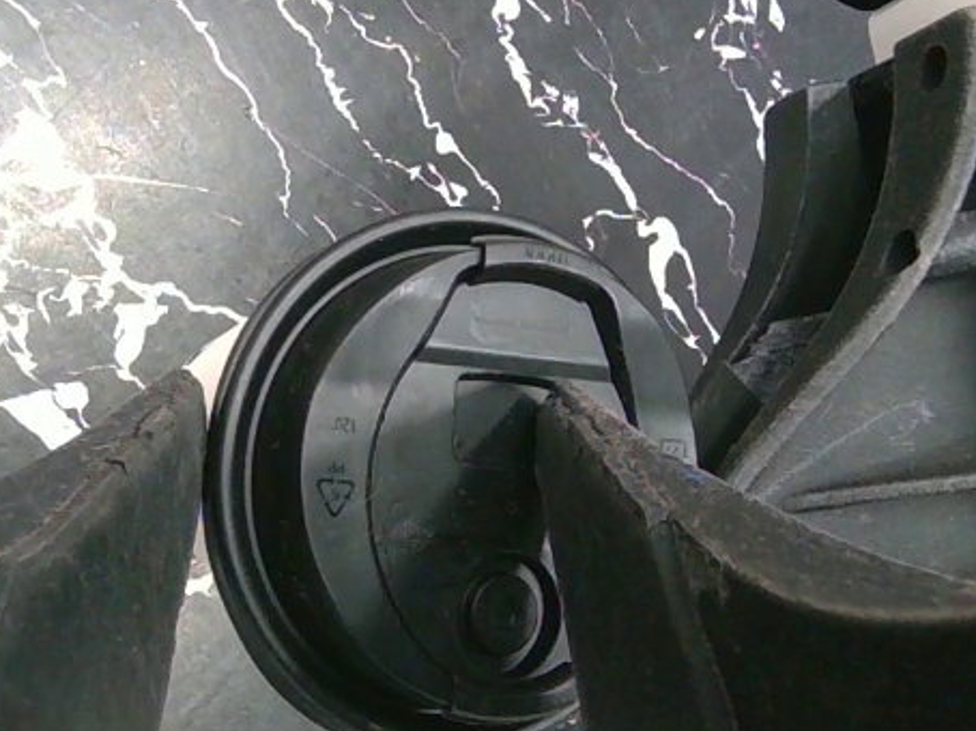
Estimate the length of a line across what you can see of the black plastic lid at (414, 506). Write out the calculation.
Real span ≈ 8.2 cm
Edge pixels: (313, 716), (547, 232)
Span in pixels = √((547 - 313)² + (716 - 232)²) = 538 px
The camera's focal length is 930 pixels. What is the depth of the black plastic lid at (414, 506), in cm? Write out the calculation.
Depth = focal length · real span / span in pixels = 930 · 8.2 / 538 = 14.2 cm
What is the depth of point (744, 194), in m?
0.350
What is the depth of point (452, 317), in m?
0.140
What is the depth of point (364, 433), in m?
0.134
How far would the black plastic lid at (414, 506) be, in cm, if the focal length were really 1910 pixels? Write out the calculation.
Depth = focal length · real span / span in pixels = 1910 · 8.2 / 538 = 29.1 cm
